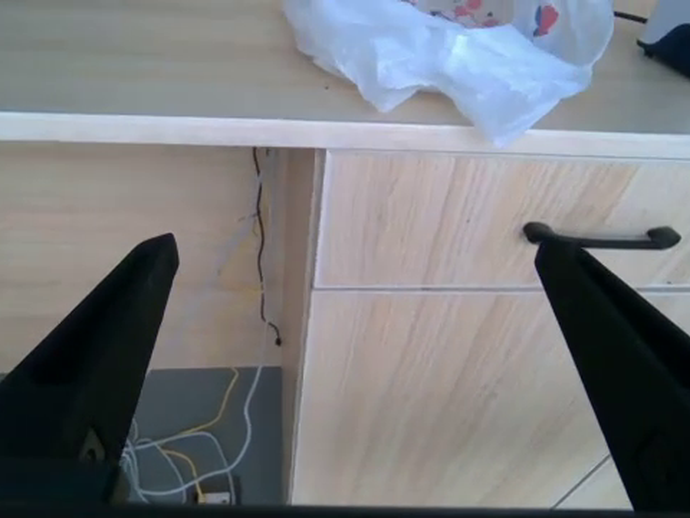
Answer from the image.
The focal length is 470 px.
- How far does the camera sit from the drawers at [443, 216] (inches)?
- Approx. 13.5 inches.
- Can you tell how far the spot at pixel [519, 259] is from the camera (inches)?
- Approx. 15.1 inches.
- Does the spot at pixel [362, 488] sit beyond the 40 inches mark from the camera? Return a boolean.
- False
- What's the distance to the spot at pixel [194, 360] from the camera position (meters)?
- Approx. 1.217 meters.
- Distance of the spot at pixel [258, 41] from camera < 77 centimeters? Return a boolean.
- True
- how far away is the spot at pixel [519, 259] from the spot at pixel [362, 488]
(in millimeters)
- Approx. 459 millimeters.
